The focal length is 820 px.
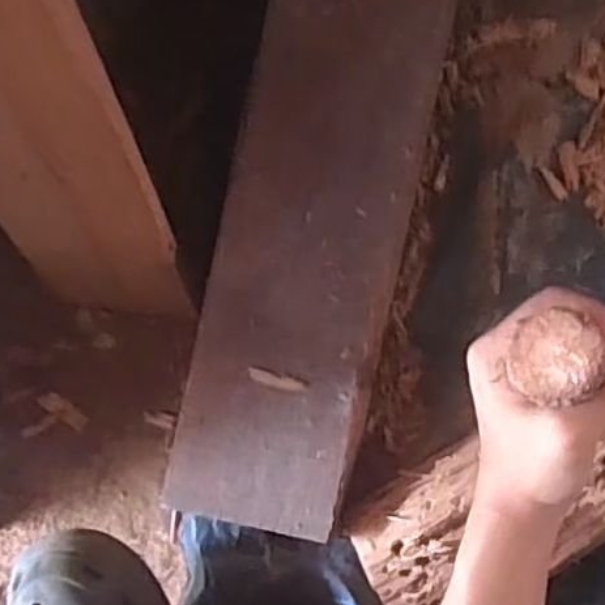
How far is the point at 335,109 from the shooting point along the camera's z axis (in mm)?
553

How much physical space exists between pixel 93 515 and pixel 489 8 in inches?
19.32

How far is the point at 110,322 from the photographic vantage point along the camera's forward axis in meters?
0.677

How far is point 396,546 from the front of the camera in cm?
51.3

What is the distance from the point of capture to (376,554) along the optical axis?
0.514 metres

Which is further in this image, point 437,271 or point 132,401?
point 132,401

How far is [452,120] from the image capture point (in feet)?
1.993

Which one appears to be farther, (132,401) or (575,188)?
(132,401)

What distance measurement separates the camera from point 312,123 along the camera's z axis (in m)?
0.556

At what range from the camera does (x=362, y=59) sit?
55.0 cm

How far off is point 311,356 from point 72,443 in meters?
0.242

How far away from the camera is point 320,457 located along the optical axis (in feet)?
1.715

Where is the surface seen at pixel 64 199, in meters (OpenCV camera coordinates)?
(-0.147, -0.062, 0.549)

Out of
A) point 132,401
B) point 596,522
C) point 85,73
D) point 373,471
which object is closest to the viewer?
point 85,73

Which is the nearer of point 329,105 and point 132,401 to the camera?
point 329,105

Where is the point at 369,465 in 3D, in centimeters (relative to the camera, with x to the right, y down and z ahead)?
(4.8, 11.6, 56.7)

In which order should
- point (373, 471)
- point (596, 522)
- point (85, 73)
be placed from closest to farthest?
point (85, 73) < point (596, 522) < point (373, 471)

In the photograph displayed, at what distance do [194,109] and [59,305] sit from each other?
0.615 feet

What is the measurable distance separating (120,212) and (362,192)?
0.509 feet

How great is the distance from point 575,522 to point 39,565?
34.3 cm

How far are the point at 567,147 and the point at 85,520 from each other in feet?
1.520

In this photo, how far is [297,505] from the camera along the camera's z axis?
20.60 inches

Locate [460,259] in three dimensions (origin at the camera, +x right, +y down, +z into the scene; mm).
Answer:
(114, -30, 583)
